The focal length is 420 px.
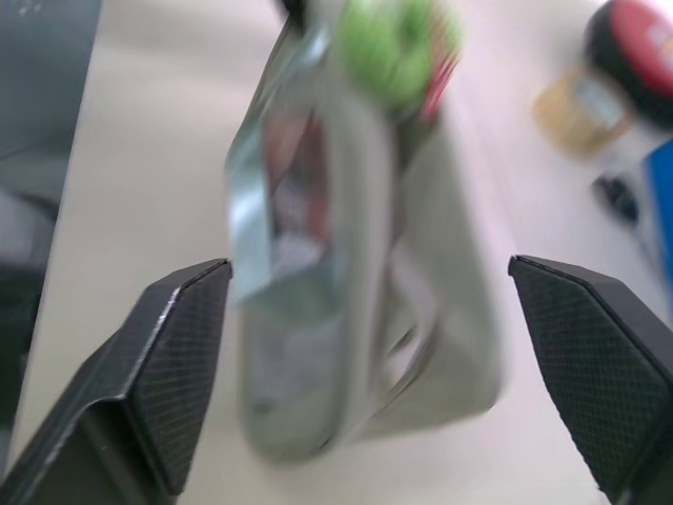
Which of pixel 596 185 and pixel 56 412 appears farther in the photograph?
pixel 596 185

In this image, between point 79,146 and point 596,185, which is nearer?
point 79,146

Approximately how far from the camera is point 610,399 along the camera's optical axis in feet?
0.216

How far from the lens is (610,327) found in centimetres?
6.6

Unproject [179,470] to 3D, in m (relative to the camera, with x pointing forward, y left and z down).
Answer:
(0.068, 0.025, 0.036)

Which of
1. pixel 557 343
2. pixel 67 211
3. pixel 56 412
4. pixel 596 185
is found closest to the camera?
pixel 56 412

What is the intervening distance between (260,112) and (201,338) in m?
0.176

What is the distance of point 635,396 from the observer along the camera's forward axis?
0.061 m

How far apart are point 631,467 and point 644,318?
23 millimetres

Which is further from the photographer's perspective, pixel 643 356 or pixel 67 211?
pixel 67 211

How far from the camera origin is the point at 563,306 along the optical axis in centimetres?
7.9

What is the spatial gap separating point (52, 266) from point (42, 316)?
0.032 m

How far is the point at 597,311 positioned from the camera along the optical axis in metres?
0.068

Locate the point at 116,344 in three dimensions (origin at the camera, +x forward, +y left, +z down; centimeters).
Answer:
(6.2, 3.2, 1.4)

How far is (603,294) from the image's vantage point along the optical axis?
0.070 m

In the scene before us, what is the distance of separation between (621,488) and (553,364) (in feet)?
0.079

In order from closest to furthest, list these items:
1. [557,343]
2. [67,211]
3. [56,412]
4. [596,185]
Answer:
[56,412] → [557,343] → [67,211] → [596,185]

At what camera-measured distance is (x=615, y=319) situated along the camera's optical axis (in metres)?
0.066

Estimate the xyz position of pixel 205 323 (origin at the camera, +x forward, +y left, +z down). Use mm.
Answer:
(83, 25, 14)

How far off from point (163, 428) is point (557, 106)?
57.0 cm

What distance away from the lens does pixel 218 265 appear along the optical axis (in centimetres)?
9.5

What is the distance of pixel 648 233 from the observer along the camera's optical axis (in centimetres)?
49.6
